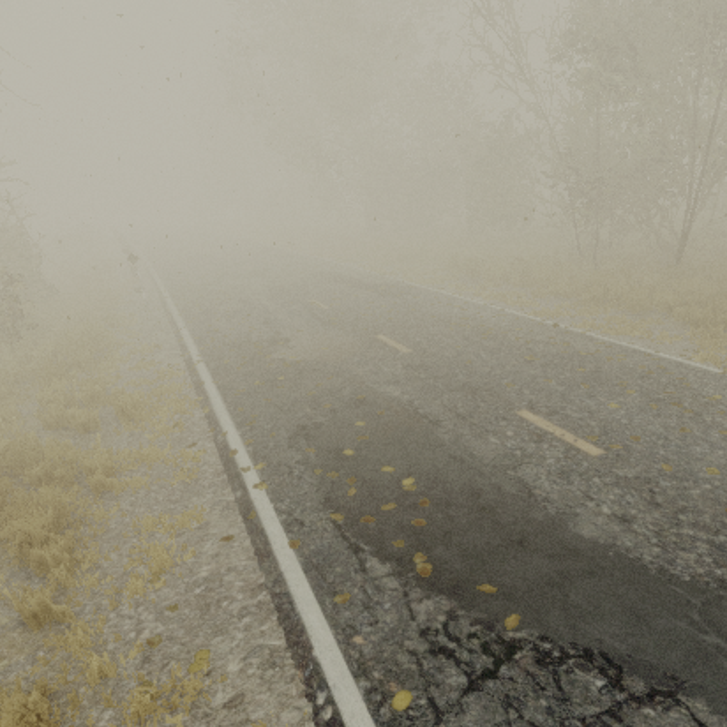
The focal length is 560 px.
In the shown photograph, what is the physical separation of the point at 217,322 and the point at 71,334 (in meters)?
3.55

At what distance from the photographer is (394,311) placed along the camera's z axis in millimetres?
14221

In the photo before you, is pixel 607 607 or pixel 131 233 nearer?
pixel 607 607

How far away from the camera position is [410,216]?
108ft

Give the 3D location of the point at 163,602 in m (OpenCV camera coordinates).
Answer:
(-1.81, 2.16, 4.90)

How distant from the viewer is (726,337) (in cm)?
1035

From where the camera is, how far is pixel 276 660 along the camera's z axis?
4.08 meters

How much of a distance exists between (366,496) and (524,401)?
3114 mm

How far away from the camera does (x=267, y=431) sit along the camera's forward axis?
7.94 m

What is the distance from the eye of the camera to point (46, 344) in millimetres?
12923

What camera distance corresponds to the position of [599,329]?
1194cm

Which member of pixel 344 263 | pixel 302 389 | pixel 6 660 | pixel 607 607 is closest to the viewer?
pixel 607 607

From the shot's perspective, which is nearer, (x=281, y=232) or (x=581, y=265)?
(x=581, y=265)

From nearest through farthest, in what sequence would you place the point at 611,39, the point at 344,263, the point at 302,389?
the point at 302,389 → the point at 611,39 → the point at 344,263

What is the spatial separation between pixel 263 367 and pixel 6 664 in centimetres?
691

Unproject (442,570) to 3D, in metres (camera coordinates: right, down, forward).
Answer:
(0.67, 1.78, 4.64)

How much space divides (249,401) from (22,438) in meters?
3.24

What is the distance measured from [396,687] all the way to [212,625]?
5.79 ft

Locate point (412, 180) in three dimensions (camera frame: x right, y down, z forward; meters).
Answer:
(2.63, -9.69, 31.81)

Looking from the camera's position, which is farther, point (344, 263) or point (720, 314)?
point (344, 263)

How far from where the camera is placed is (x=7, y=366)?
41.5 feet

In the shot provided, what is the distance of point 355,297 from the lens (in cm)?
1641

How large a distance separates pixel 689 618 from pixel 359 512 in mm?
3007
